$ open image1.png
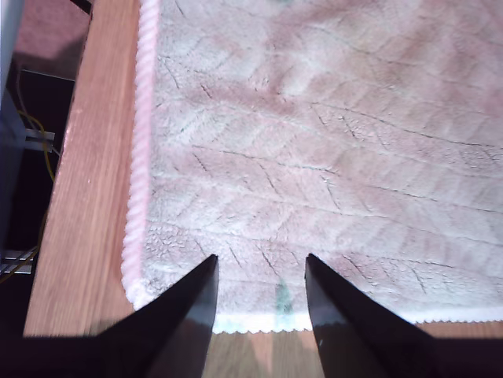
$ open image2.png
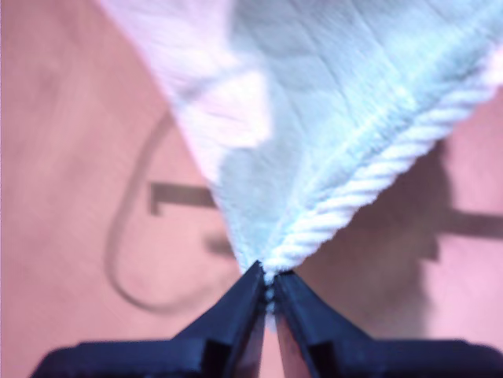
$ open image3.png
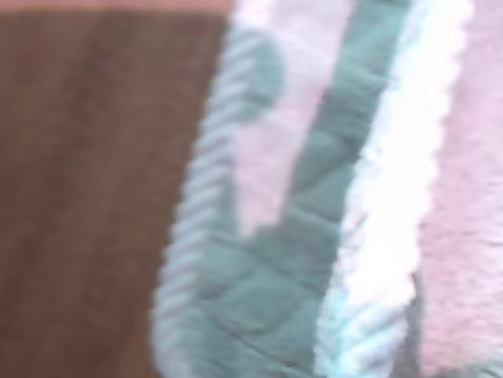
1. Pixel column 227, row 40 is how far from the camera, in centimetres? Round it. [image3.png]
20 centimeters
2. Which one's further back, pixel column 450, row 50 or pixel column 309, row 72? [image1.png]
Pixel column 450, row 50
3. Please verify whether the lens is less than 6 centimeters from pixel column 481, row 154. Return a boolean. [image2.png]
False
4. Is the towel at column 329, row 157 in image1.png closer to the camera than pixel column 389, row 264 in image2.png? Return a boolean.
False
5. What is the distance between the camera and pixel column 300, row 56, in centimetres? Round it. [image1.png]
21 centimeters
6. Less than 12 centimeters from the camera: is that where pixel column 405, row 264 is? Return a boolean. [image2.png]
False
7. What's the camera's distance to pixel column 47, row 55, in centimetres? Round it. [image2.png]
21 centimeters
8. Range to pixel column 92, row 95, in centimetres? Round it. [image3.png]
21 centimeters
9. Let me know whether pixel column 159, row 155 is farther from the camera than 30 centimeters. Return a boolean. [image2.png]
False
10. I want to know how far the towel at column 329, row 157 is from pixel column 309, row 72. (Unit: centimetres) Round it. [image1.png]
5 centimeters
